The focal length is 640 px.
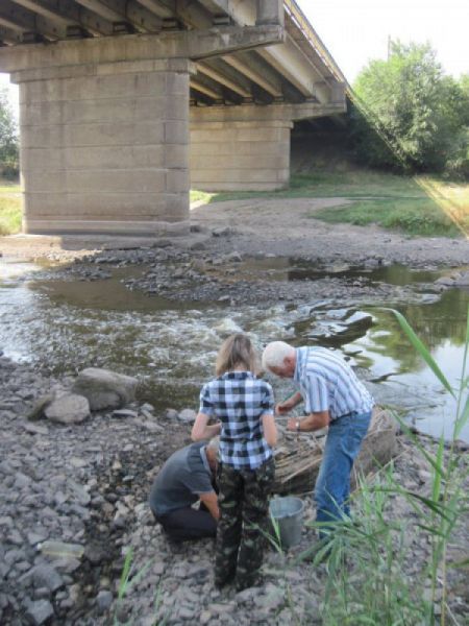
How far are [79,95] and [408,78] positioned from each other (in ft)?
89.1

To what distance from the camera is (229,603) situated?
3.98 meters

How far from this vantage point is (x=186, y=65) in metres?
19.2

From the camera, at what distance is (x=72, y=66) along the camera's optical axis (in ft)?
65.7

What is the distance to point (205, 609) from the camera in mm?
3945

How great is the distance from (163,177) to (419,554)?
658 inches

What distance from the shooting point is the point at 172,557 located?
450cm

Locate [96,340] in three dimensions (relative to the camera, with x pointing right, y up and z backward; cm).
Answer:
(-220, -44, -1023)

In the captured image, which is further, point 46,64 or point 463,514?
point 46,64

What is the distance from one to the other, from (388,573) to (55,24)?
66.3 ft

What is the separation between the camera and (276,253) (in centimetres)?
1930

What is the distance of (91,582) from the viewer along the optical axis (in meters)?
4.29

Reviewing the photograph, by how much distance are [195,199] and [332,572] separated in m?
30.0

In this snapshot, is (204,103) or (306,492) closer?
(306,492)

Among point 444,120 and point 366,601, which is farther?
point 444,120

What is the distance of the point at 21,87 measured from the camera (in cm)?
2088

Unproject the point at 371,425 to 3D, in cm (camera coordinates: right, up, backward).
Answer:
(120, -98, -560)

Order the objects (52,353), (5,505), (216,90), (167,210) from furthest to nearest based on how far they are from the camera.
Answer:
(216,90) → (167,210) → (52,353) → (5,505)

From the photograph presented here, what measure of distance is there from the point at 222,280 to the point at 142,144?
7.17 m

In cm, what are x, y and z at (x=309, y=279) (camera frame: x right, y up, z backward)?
(178, 81, -1537)

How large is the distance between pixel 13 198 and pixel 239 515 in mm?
29523

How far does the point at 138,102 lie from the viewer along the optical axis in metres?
19.6

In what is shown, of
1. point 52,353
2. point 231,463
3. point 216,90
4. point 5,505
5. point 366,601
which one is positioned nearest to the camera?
point 366,601
